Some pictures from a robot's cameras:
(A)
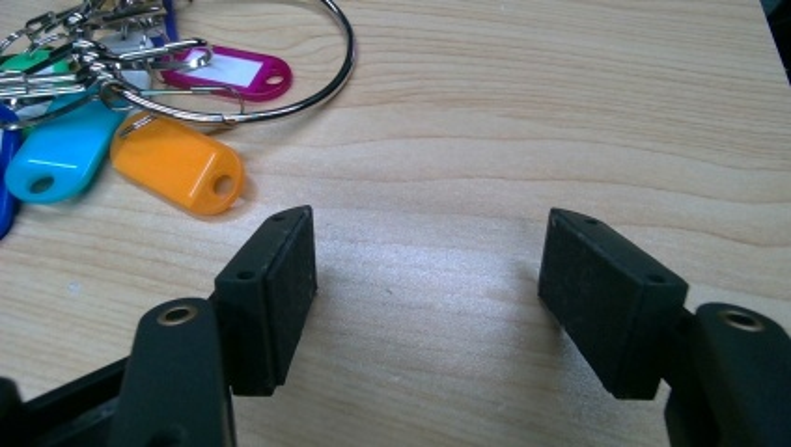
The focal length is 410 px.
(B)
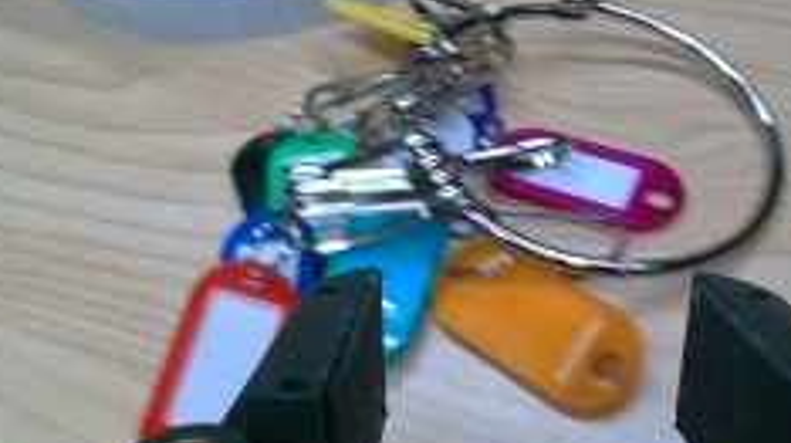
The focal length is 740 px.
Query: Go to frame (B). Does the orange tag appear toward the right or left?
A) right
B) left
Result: A
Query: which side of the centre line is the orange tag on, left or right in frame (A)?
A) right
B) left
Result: B
